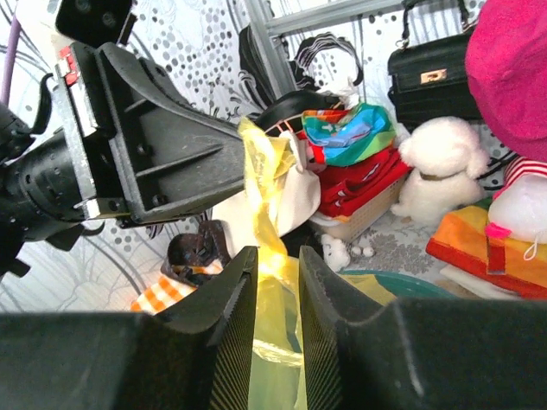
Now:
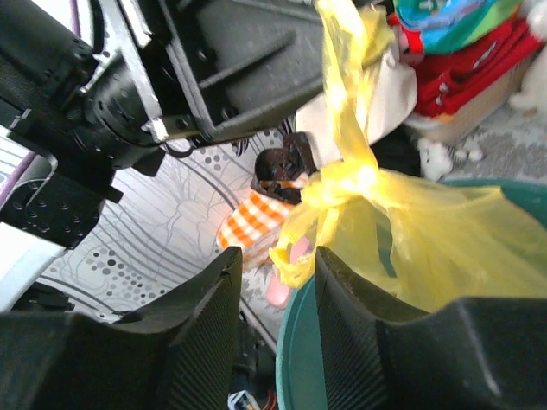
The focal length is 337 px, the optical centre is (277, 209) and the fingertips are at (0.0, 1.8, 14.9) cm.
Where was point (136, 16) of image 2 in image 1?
[85, 110]
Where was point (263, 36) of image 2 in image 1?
[196, 143]
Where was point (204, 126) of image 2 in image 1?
[135, 210]
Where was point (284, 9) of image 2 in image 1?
[215, 126]
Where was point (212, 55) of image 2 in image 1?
[149, 151]
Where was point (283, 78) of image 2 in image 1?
[209, 177]
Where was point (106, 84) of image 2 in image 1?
[39, 161]
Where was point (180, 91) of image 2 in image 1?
[116, 177]
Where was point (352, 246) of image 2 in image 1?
[264, 326]
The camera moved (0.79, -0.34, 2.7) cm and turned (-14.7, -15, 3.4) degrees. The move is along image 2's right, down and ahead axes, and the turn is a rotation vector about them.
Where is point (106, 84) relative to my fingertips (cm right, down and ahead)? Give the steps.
Same point in image 1: (39, 161)
Lens distortion: small
With the camera's turn undone = (39, 161) rotated by (14.7, 15, -3.4) degrees = (139, 91)
Shift in x = 139 - 106 = 33 px
Pixels from centre = 139 - 277 = -138 px
Depth = (focal length * move right - pixels from centre * move ahead) / shift = (337 * 0.79 - (-138) * 2.7) / 33 = (266.23 - (-372.6)) / 33 = 638.83 / 33 = 19.4 cm
Right of the camera = (x - centre x) * depth / focal length = (106 - 277) * 19.4 / 337 = -9.8 cm
Down from the camera = (y - centre y) * depth / focal length = (84 - 209) * 19.4 / 337 = -7.2 cm
Offset = (right, down, depth) - fingertips = (-9.8, -7.2, 19.4) - (0.0, 1.8, 14.9) = (-9.8, -9.0, 4.5) cm
Would the fingertips close on that exact spot? no
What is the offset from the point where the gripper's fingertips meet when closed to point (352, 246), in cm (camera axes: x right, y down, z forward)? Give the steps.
Same point in image 1: (264, 326)
Lens distortion: small
With the camera's turn undone = (264, 326) rotated by (14.7, 15, -3.4) degrees = (357, 235)
Shift in y = 235 - 246 = -11 px
Pixels from centre = 235 - 209 = 26 px
Depth = (focal length * move down - pixels from centre * move ahead) / shift = (337 * (-0.34) - 26 * 2.7) / (-11) = (-114.58 - 70.2) / (-11) = -184.78 / (-11) = 16.8 cm
Right of the camera = (x - centre x) * depth / focal length = (352 - 277) * 16.8 / 337 = 3.7 cm
Down from the camera = (y - centre y) * depth / focal length = (246 - 209) * 16.8 / 337 = 1.8 cm
Offset = (right, down, depth) - fingertips = (3.7, 1.8, 16.8) - (0.0, 1.8, 14.9) = (3.7, 0.0, 1.9) cm
Would the fingertips close on that exact spot? maybe
